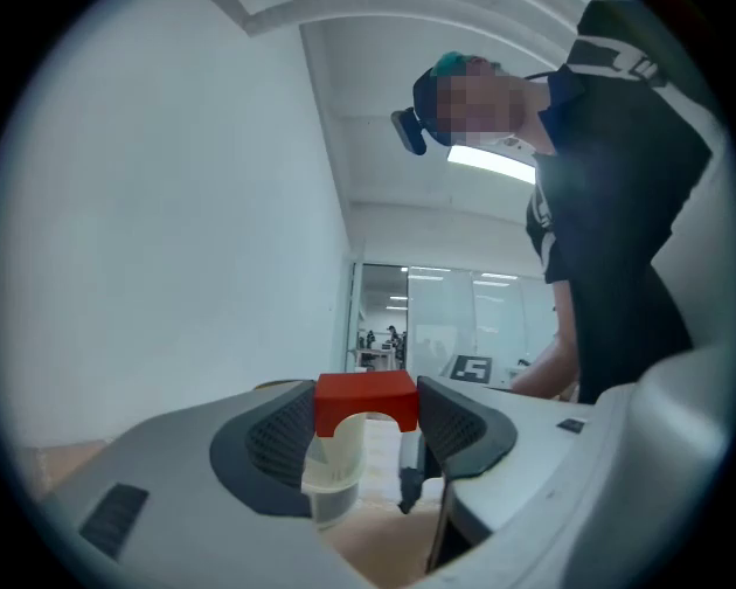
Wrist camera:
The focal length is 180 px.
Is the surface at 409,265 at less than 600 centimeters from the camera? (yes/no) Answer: Yes.
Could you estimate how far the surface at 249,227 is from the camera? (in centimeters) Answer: The camera is 55.1 centimeters from the surface at 249,227.
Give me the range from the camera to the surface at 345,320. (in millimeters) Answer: Approximately 2772 millimeters.
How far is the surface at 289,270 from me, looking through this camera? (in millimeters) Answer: Roughly 921 millimeters from the viewpoint.
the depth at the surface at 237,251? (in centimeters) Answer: About 50.8 centimeters.
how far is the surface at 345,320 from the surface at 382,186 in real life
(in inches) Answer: ~91.2 inches
